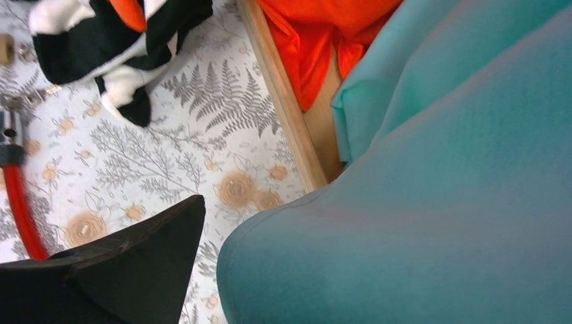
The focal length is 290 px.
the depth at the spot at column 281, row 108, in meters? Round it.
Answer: 0.35 m.
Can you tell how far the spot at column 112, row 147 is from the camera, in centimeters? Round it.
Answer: 34 cm.
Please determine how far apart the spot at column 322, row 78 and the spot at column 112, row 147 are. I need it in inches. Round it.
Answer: 11 in.
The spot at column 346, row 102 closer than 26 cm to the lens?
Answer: No.
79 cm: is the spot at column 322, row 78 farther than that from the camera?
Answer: No.
